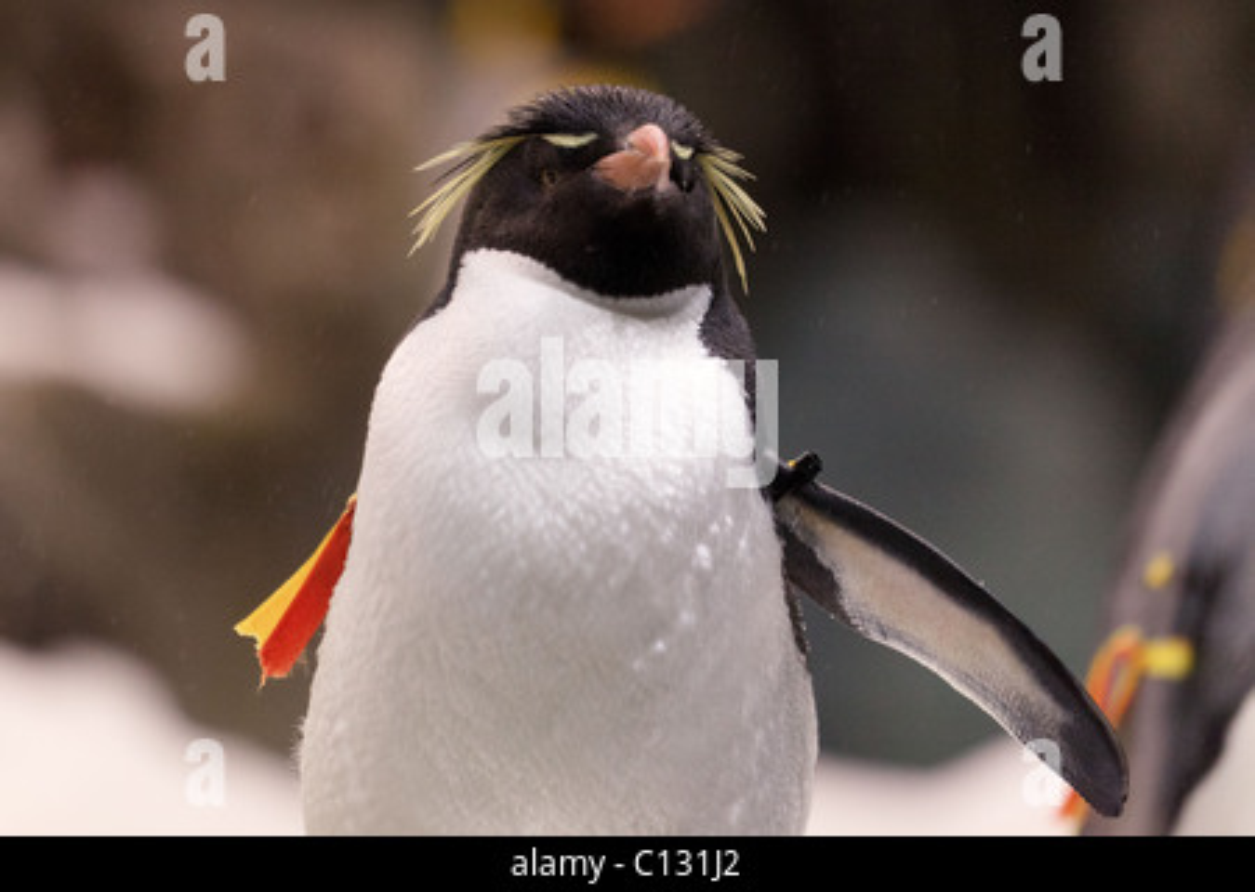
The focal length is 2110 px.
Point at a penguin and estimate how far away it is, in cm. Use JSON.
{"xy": [606, 531], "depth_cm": 98.6}
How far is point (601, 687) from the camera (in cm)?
98.4
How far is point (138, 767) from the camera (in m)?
1.424
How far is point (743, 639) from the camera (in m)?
1.021
